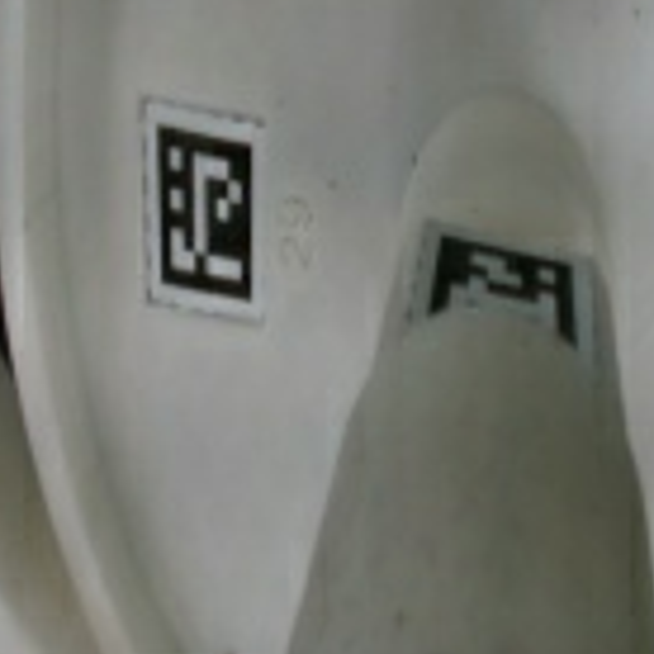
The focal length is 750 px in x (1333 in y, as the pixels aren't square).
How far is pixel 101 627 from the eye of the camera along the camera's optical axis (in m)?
0.18

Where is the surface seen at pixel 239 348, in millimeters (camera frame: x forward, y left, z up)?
(171, 20, -3)

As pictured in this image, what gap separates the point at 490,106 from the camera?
147 millimetres

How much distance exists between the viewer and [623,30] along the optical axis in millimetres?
141

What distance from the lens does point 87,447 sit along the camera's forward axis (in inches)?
6.87

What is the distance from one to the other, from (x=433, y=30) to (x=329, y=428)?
5.6cm

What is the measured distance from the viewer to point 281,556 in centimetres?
18.1

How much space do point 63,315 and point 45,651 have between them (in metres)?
0.04

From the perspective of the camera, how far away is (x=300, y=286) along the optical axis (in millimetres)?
165

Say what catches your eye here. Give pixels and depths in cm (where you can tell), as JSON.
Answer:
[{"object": "disc", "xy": [348, 11], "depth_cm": 15.1}, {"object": "leg", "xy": [466, 533]}]

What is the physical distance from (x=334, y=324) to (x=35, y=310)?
0.06 m

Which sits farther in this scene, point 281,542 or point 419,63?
point 281,542

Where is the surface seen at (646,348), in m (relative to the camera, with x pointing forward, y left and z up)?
(0.153, -0.068, -0.003)

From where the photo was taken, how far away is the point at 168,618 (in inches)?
7.17

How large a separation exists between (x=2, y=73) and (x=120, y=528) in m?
0.06

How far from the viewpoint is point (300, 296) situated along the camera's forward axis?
0.544ft
